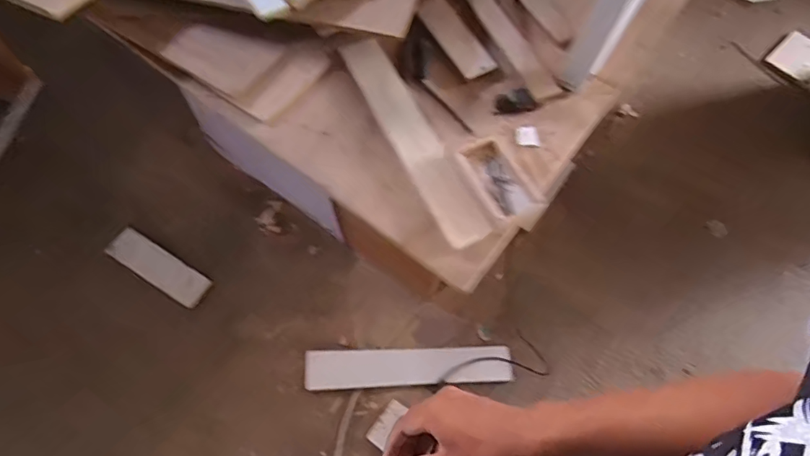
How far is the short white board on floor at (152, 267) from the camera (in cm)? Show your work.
Edge pixels: (114, 238), (203, 296)
True size ≈ 32.1 cm
Size in the image = √((203 − 114)² + (296 − 238)²) = 106 px
Focal length ≈ 490 px
Distance = focal length × true size / size in the image = 490 × 32.1 / 106 = 148.4 cm
